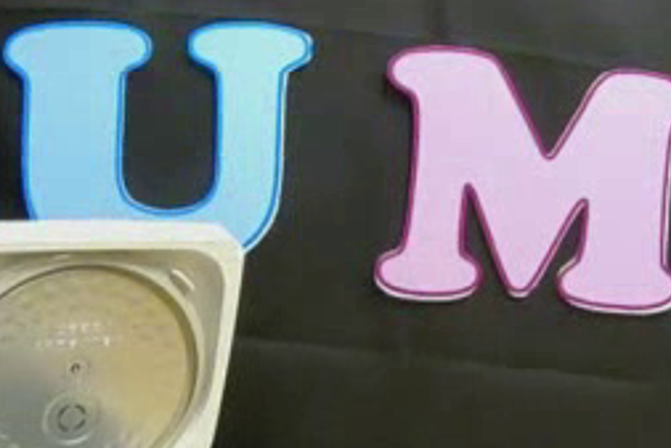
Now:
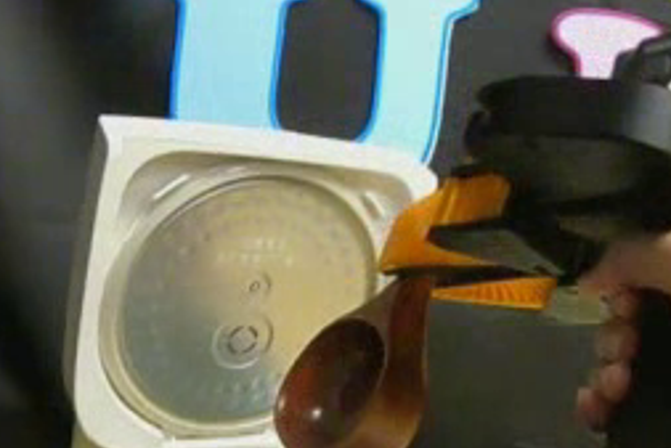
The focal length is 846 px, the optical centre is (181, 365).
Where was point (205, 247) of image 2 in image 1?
[22, 338]
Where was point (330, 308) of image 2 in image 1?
[153, 381]
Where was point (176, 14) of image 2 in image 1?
[21, 92]
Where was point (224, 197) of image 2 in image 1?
[33, 290]
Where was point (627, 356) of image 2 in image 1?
moved
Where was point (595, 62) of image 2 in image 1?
[432, 99]
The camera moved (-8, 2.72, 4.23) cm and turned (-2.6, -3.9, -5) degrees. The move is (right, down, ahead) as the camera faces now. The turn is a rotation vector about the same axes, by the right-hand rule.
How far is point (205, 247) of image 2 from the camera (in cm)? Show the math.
Same point in image 1: (22, 338)
Lens distortion: too large to triangulate
Depth ≈ 52.2 cm
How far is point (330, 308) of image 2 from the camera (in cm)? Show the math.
Same point in image 1: (153, 381)
Lens distortion: too large to triangulate
Depth ≈ 57.9 cm
